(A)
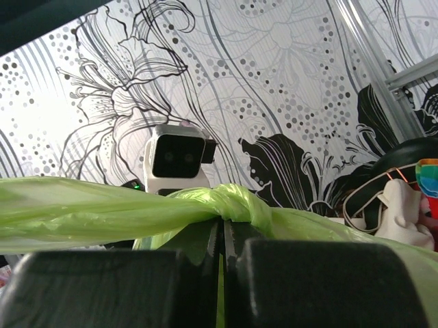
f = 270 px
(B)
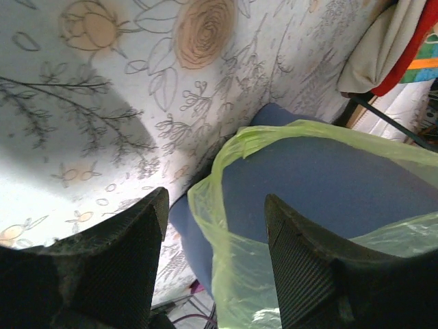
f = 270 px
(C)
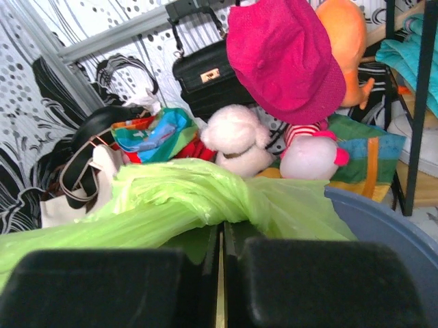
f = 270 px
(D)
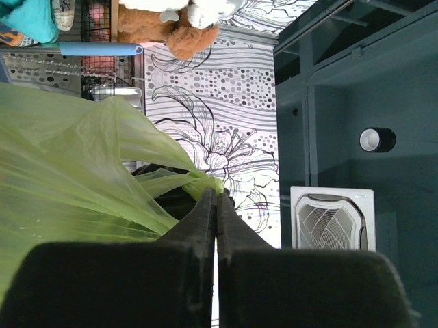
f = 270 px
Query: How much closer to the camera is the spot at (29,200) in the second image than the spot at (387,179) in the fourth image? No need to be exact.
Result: 264 cm.
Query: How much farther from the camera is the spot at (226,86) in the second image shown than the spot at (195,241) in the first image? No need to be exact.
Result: 9 cm.
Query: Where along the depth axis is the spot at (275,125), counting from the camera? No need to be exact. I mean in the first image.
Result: ~71 cm.
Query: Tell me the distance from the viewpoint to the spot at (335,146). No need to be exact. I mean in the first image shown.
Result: ~72 cm.
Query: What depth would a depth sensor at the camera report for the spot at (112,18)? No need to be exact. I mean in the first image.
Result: ~68 cm.
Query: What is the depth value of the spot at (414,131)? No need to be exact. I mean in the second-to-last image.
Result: ~35 cm.
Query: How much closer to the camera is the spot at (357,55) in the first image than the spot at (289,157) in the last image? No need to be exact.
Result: 294 cm.
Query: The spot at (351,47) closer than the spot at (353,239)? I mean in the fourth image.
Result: Nope.
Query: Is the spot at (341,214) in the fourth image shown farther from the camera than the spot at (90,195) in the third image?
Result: Yep.
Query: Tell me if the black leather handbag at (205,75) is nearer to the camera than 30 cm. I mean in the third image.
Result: Nope.
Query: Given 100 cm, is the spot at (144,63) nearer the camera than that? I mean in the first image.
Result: Yep.
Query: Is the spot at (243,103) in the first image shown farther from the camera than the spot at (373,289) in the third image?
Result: Yep.
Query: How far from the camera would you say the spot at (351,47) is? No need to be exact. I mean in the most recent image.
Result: ~281 cm.
